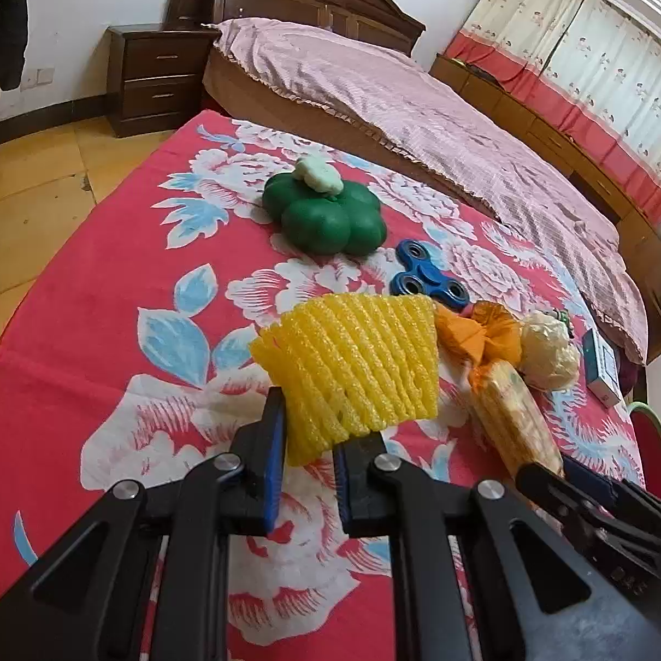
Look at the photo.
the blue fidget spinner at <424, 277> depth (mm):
237
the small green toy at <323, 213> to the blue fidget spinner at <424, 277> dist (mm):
88
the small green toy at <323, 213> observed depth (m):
0.213
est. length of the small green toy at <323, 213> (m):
0.092
